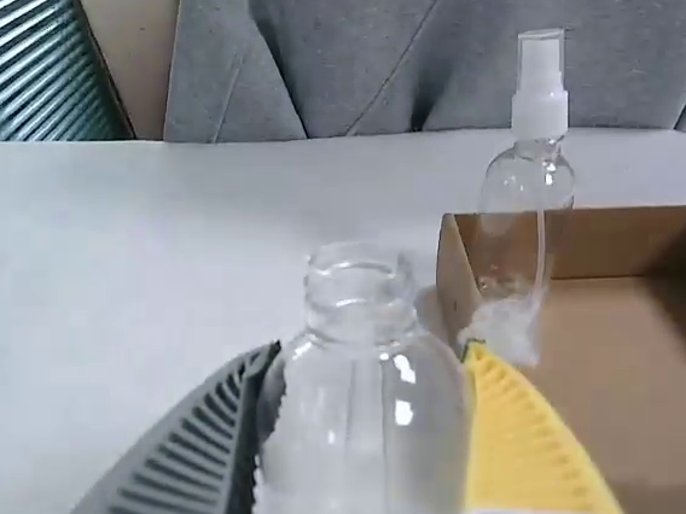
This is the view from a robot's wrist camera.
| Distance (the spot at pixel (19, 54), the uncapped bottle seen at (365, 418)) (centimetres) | 88 |
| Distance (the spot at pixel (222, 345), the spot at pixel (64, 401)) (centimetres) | 8 |
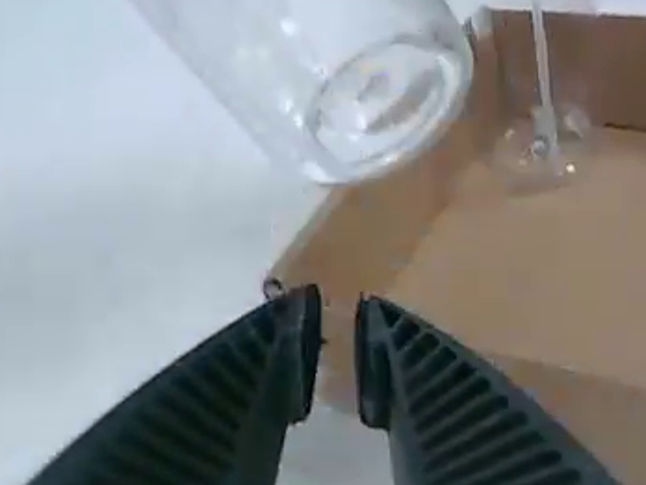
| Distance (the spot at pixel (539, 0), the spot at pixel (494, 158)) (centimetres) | 7 |
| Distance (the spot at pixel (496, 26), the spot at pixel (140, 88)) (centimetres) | 23 |
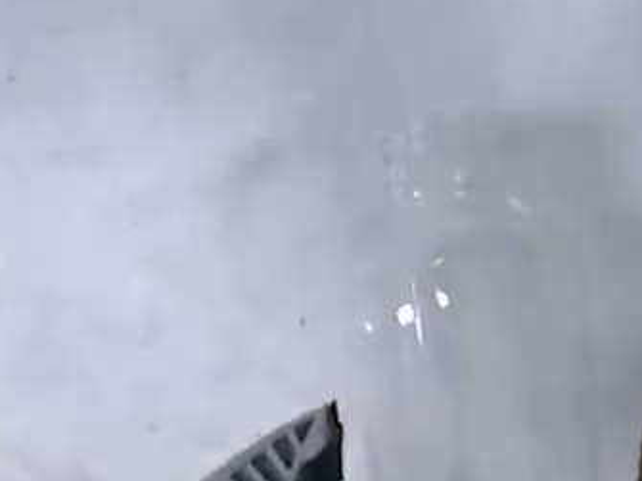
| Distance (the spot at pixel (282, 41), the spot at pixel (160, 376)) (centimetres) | 8 |
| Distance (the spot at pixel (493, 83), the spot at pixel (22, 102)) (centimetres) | 10 |
